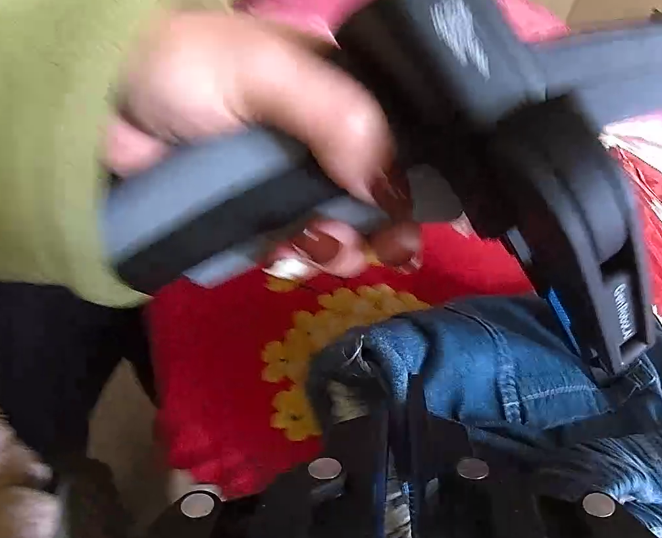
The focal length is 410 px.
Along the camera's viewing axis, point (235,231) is 0.106 meters out.
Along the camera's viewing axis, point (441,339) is 0.143 meters out.
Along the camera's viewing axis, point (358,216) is 0.114 meters out.
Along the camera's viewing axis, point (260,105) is 0.083 meters out.
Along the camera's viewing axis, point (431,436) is 0.087 meters out.
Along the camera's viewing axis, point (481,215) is 0.088 meters out.
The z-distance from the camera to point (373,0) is 0.068 meters.
